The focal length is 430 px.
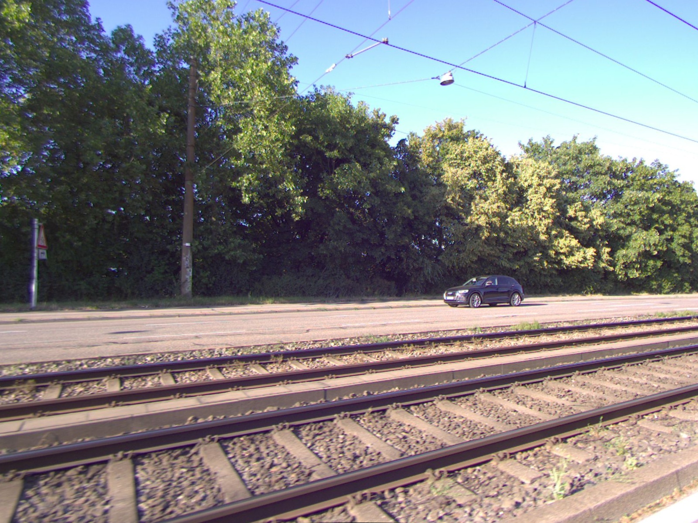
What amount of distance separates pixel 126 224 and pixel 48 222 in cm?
421

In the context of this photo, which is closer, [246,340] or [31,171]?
[246,340]

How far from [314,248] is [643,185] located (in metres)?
32.2

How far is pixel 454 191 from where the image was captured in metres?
28.1

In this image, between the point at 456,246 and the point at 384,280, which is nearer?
the point at 384,280

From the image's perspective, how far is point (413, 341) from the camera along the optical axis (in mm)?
8769

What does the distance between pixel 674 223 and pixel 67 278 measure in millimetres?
46394

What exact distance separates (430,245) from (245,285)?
13.1 meters

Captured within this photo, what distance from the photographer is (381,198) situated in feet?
81.2

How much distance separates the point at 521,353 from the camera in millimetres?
6997

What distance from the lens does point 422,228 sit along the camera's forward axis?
2806 cm

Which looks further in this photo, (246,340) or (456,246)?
(456,246)

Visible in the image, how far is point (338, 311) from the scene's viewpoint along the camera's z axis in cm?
1723

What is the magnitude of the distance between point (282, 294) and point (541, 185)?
21467 millimetres

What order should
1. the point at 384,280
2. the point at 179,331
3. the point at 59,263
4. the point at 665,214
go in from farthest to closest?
the point at 665,214, the point at 384,280, the point at 59,263, the point at 179,331

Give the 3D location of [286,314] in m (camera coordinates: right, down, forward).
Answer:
(-2.32, 1.90, 16.14)

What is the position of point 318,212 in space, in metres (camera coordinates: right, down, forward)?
(-1.88, -2.98, 27.10)

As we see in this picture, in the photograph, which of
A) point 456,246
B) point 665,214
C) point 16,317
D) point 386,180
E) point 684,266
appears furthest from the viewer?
point 684,266

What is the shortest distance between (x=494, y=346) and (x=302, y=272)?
59.3ft

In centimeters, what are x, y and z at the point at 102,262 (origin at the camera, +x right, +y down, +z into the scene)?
(-1214, 6, 2145)

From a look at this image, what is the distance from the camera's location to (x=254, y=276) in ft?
81.9

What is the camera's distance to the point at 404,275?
29.4 m

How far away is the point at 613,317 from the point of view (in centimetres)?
1350
